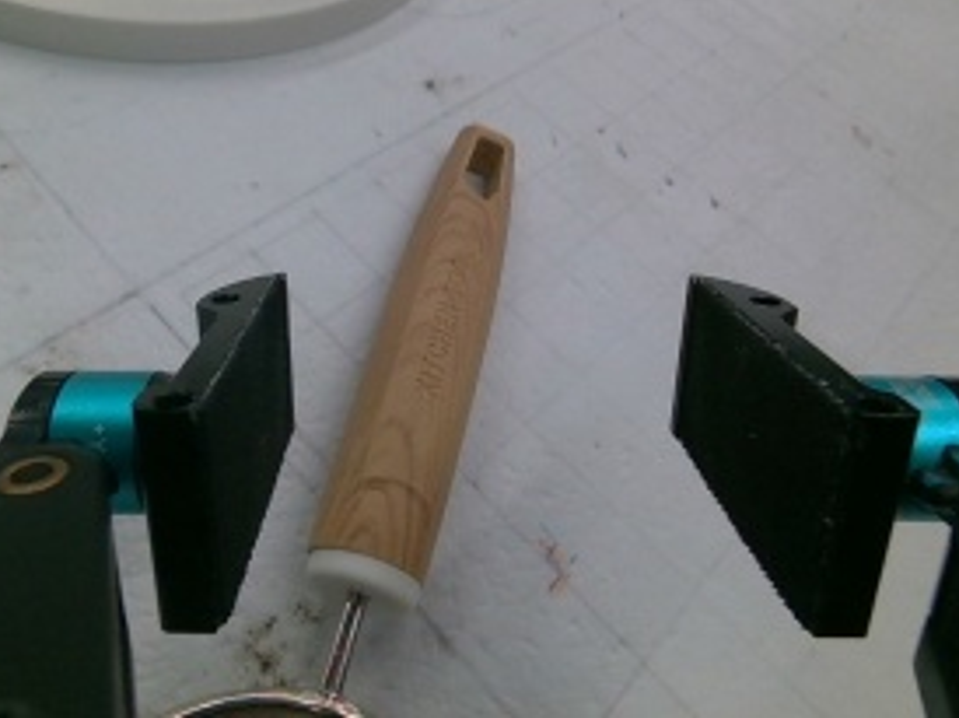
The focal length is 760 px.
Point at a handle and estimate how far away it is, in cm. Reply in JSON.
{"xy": [372, 534], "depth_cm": 12.9}
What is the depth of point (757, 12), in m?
0.28
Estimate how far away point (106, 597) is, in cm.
5.4
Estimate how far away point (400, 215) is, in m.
0.19
